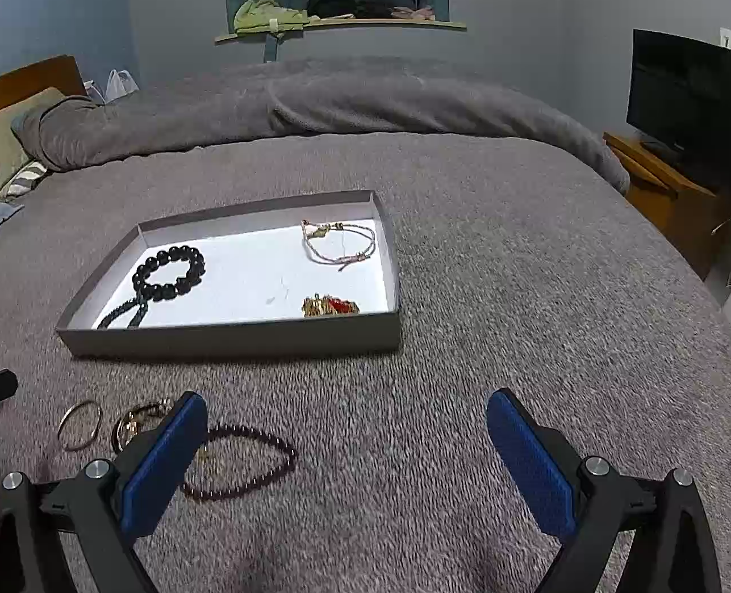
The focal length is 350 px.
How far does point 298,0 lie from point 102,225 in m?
2.423

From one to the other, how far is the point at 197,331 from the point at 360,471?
13.9 cm

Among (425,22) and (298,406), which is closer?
(298,406)

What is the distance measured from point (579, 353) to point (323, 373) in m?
0.185

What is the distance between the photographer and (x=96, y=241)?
1.359ft

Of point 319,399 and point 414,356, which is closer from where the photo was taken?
point 319,399

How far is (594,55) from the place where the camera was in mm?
1370

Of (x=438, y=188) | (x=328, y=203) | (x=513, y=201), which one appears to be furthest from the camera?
(x=438, y=188)

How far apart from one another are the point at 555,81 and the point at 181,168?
2.402 m

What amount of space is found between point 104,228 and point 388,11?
2.423 m

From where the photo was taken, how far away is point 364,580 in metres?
0.134

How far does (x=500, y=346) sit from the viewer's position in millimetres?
231

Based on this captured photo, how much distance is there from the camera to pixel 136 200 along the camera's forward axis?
1.696 ft

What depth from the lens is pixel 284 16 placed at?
1.655 metres

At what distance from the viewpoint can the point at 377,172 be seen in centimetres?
50.4

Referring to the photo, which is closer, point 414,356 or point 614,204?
point 414,356

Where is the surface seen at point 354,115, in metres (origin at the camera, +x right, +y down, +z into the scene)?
(-0.018, -0.388, 0.679)

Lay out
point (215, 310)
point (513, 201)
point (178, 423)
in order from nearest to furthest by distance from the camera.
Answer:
point (178, 423), point (215, 310), point (513, 201)

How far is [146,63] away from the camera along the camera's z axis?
172.0cm

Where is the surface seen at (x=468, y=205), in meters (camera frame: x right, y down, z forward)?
(0.128, -0.111, 0.407)

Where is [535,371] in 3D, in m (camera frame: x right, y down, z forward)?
(0.115, 0.050, 0.212)

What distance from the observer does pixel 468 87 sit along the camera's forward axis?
0.665m

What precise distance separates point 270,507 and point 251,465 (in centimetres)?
2.9
